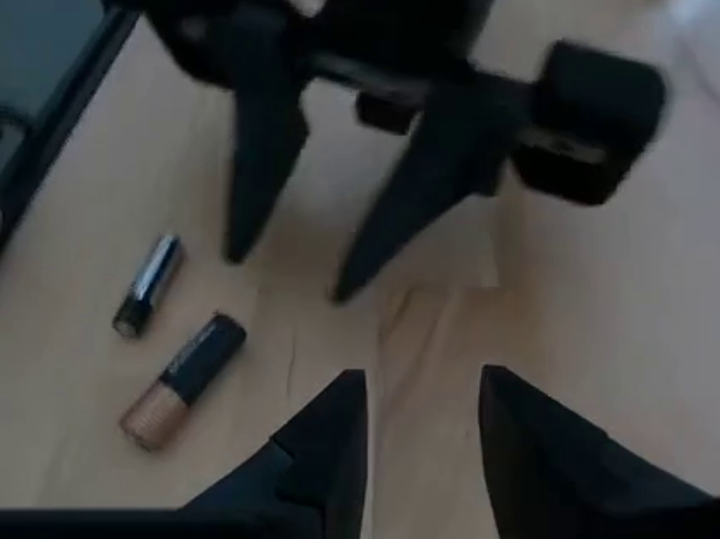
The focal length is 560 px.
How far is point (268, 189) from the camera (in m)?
0.193
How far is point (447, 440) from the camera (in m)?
0.178
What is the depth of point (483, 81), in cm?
18.3
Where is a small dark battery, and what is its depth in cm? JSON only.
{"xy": [155, 275], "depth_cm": 20.3}
